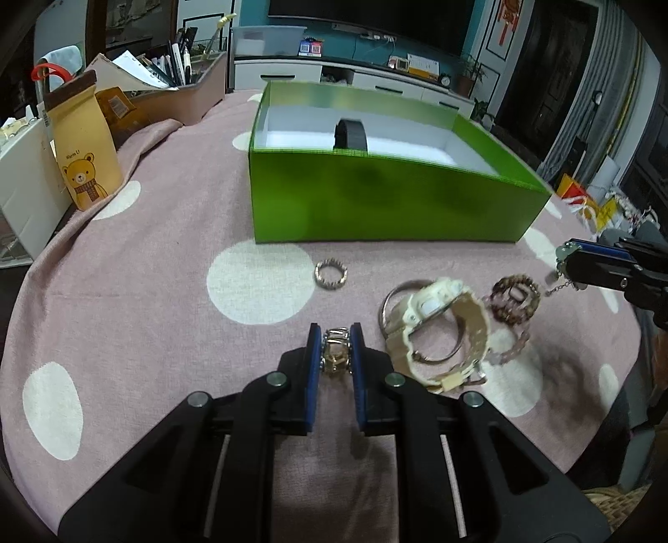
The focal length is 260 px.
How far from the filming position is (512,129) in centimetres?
212.2

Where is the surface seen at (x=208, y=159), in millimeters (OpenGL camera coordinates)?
(-139, 116, -242)

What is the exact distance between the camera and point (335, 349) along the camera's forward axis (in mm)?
124

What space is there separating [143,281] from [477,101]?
2900 millimetres

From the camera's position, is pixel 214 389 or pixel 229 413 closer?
pixel 229 413

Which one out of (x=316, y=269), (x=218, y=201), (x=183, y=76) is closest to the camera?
(x=316, y=269)

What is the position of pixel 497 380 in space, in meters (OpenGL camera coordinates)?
(0.112, -0.079, -0.136)

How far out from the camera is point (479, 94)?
1.901 m

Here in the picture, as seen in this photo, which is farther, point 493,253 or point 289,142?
point 289,142

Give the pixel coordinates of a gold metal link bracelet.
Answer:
[334, 353]

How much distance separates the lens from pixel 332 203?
16.0 centimetres

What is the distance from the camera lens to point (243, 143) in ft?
0.897

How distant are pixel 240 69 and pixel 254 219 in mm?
1766

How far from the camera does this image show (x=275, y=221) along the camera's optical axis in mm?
164

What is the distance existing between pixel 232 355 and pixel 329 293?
0.071m

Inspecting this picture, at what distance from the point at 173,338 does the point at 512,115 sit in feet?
11.072

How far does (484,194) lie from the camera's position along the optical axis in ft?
0.566

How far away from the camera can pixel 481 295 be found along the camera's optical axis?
182 mm
